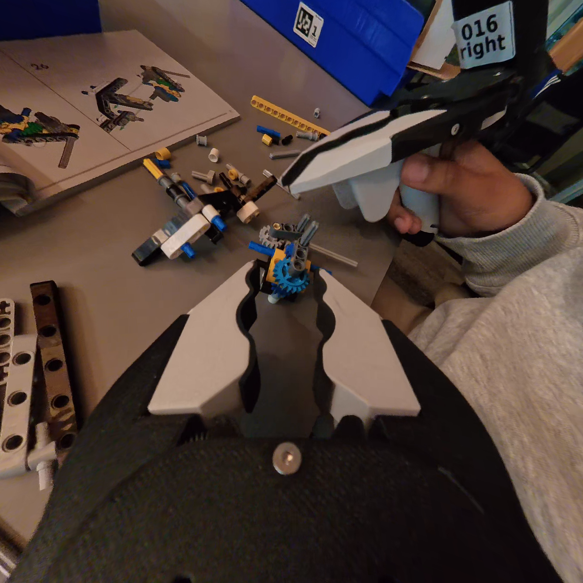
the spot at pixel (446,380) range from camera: 0.071 m
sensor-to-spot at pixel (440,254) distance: 1.540 m
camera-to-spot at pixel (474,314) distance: 0.205 m
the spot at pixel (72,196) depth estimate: 0.148 m
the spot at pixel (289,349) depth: 0.159 m
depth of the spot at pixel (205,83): 0.244 m
